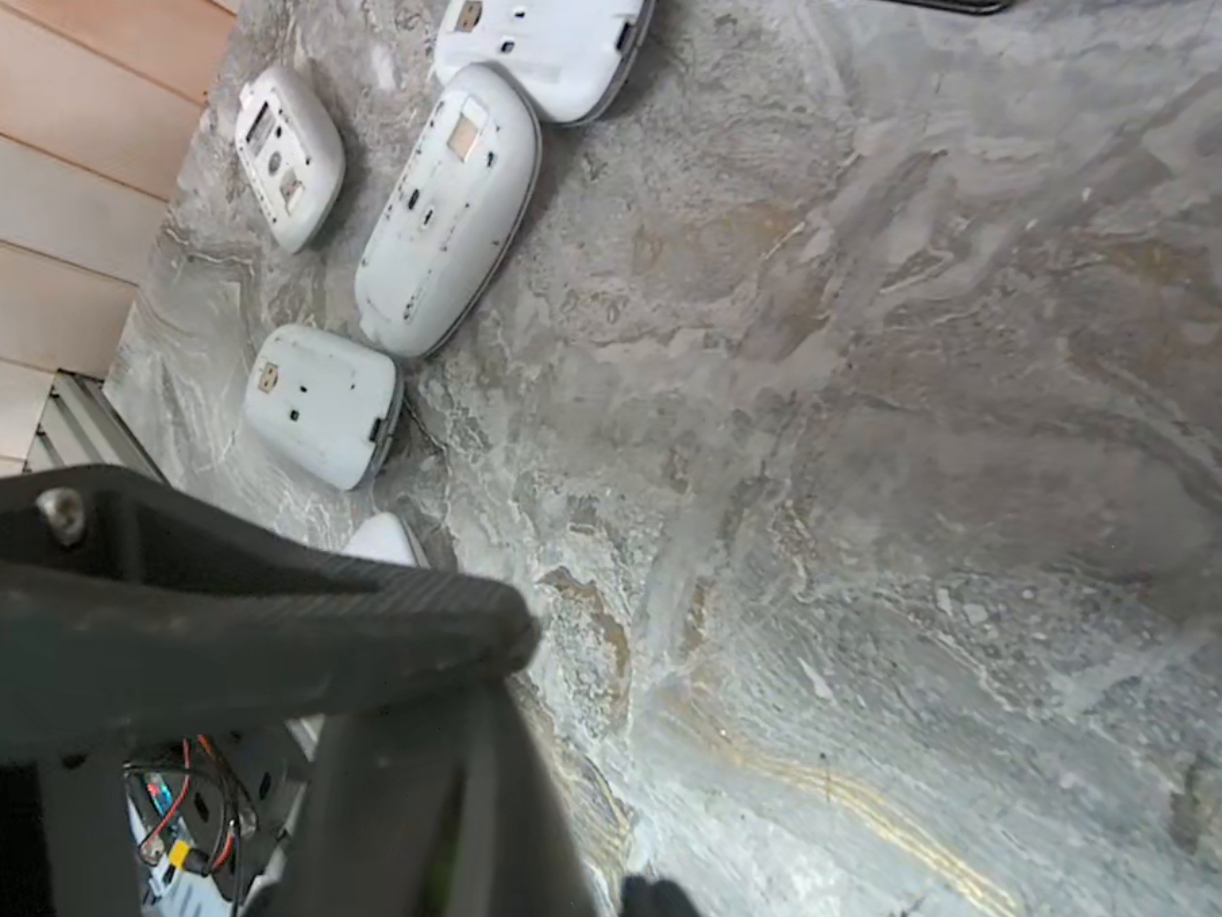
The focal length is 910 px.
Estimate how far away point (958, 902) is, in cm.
20.9
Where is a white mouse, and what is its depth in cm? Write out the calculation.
Location: (435, 243)
Endpoints: (383, 348), (514, 87)
Apparent size = √((514 - 383)² + (348 - 87)²) = 292 px
Physical size ≈ 10.9 cm
Distance = focal length · physical size / apparent size = 910 · 10.9 / 292 = 34.0 cm
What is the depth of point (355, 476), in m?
0.367
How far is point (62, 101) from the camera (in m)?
0.589
